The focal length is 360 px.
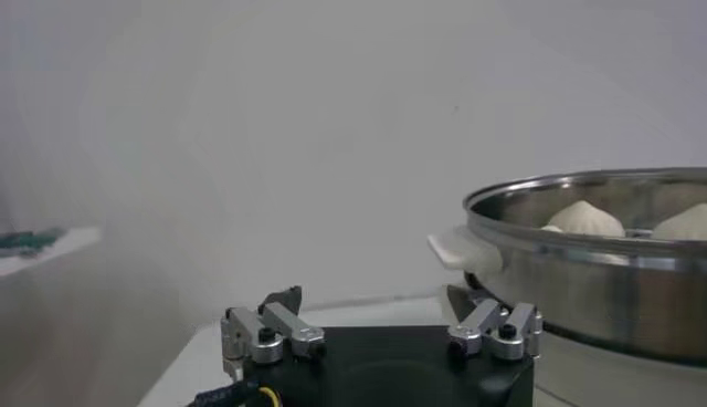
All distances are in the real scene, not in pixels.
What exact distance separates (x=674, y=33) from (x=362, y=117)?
524 millimetres

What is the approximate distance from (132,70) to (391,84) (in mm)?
425

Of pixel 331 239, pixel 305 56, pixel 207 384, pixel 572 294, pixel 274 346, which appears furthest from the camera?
pixel 331 239

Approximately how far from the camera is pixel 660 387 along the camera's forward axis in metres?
0.216

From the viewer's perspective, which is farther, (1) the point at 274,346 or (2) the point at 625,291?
(2) the point at 625,291

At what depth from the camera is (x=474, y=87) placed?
597mm

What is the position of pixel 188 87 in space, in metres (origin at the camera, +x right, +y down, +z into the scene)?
(-0.277, -0.195, 0.593)

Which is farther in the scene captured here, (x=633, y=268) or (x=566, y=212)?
(x=566, y=212)

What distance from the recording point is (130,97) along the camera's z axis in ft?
1.950

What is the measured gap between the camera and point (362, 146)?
61.4cm

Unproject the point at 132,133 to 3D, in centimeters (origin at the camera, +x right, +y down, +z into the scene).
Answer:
(-37.8, -12.4, 60.5)

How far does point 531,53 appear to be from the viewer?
588mm

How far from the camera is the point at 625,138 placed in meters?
0.617

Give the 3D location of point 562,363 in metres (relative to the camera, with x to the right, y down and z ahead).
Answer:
(0.144, 0.109, 0.251)

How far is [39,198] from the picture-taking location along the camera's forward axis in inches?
24.59

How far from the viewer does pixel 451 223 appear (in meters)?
0.641

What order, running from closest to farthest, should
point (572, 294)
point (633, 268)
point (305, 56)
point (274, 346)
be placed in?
point (274, 346), point (633, 268), point (572, 294), point (305, 56)

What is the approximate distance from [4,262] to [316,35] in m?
0.498

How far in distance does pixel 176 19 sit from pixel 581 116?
0.685 metres

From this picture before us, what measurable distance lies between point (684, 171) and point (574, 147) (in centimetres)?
23.7

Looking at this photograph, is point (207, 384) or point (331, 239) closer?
point (207, 384)

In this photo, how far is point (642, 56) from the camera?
59.1 cm

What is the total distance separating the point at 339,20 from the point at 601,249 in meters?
0.514
